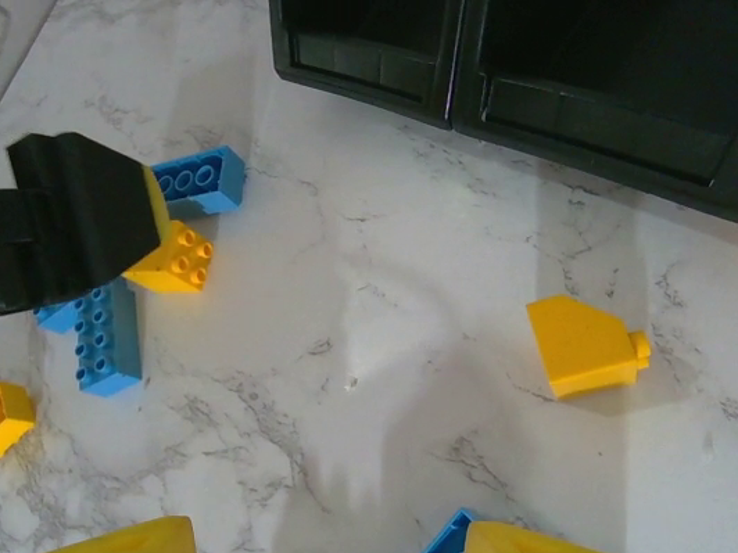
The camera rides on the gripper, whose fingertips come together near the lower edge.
Should you shift left or right to be lined up with the blue brick at (203, 186)?
A) right
B) left
Answer:
B) left
Teleop check — nudging the hand 10cm forward, would it still be short of the blue brick at (203, 186)?
A) No
B) Yes
Answer:
B) Yes
What up/down adjustment of the end effector, in its own frame, centers it on the blue brick at (203, 186) in centimeters?
Answer:
1.9cm up
